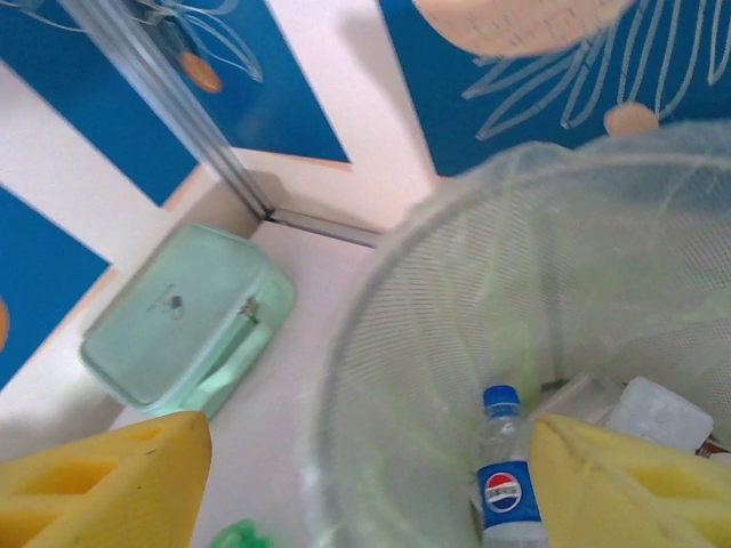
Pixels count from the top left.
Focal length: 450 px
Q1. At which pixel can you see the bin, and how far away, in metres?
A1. (x=377, y=344), 0.248 m

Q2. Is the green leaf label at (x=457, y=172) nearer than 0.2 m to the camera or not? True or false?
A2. no green leaf label visible

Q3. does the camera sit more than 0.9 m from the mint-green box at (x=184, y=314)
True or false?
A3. false

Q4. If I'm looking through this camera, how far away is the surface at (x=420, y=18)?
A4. 0.347 m

